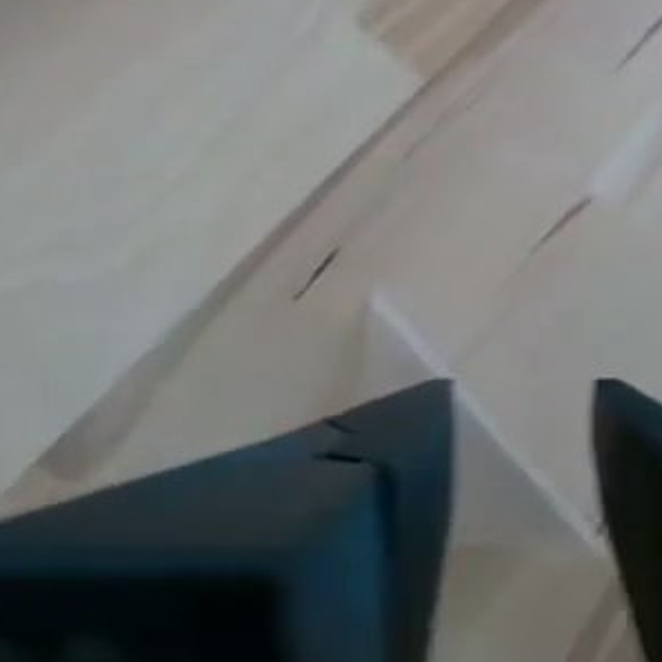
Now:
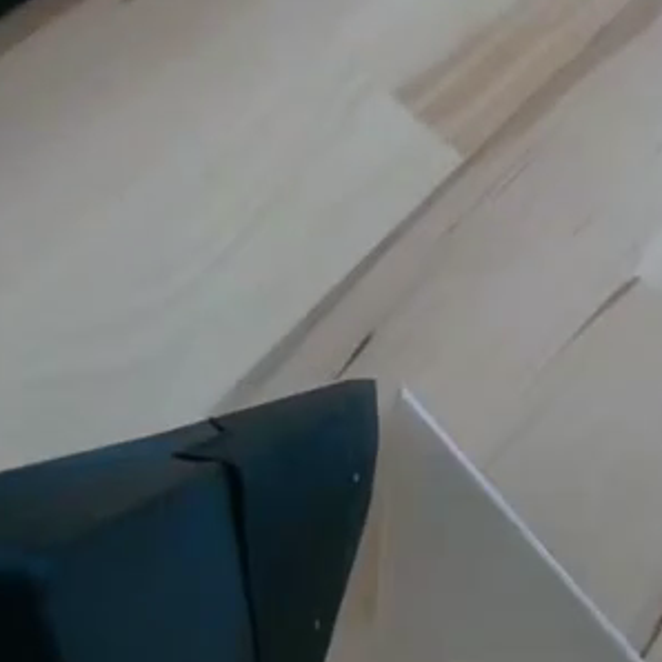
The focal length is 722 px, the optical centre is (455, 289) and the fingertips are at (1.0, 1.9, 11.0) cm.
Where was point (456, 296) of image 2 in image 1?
[421, 212]
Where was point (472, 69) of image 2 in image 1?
out of view
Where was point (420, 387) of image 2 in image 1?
[392, 296]
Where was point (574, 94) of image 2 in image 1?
[531, 20]
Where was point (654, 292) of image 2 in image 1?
[606, 210]
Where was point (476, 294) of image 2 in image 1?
[440, 210]
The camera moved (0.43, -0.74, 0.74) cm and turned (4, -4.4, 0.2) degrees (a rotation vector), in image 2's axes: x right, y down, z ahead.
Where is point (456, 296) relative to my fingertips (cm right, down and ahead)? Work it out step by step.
Match in image 1: (421, 212)
Lens distortion: small
With the camera's turn undone = (421, 212) rotated by (-4, 4.4, -0.2) degrees = (476, 263)
Parallax in y = 263 - 296 = -33 px
Pixels from centre = 263 - 289 = -26 px
Depth = (focal length * move down - pixels from centre * move ahead) / parallax = (722 * (-0.74) - (-26) * 0.74) / (-33) = (-534.28 - (-19.24)) / (-33) = -515.04 / (-33) = 15.6 cm
Right of the camera = (x - centre x) * depth / focal length = (456 - 455) * 15.6 / 722 = 0.0 cm
Down from the camera = (y - centre y) * depth / focal length = (296 - 289) * 15.6 / 722 = 0.2 cm
Offset = (right, down, depth) - fingertips = (0.0, 0.2, 15.6) - (1.0, 1.9, 11.0) = (-1.0, -1.7, 4.6) cm
Would the fingertips close on that exact spot? no
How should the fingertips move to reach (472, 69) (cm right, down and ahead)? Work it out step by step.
Match in image 1: out of view, so can't triangulate
Estimated depth: about 17.2 cm
Right of the camera = (x - centre x) * depth / focal length = (472 - 455) * 17.2 / 722 = 0.4 cm
Down from the camera = (y - centre y) * depth / focal length = (69 - 289) * 17.2 / 722 = -5.2 cm
Offset = (right, down, depth) - fingertips = (0.4, -5.2, 17.2) - (1.0, 1.9, 11.0) = (-0.6, -7.1, 6.2) cm
Would the fingertips close on that exact spot? no
